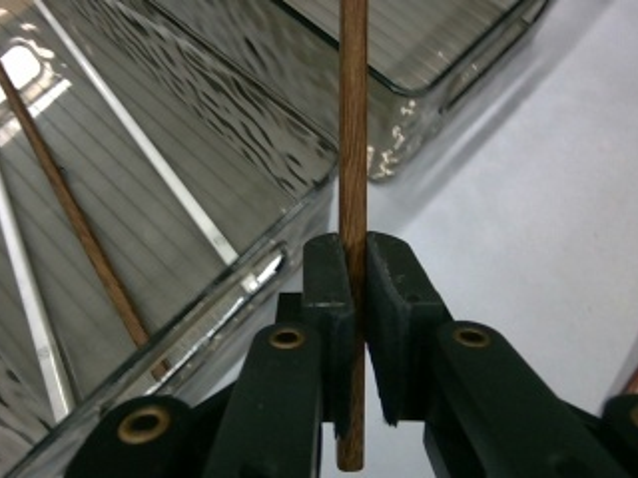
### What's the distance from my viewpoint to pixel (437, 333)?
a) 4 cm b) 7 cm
b)

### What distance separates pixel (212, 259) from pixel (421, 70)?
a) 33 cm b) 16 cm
b)

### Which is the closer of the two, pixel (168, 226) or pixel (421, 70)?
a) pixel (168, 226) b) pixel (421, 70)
a)

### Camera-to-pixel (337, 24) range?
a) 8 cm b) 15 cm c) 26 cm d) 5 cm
c)

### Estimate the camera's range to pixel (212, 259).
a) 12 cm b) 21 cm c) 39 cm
b)

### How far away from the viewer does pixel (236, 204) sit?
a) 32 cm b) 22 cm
b)

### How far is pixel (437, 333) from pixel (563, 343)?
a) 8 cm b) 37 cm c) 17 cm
c)

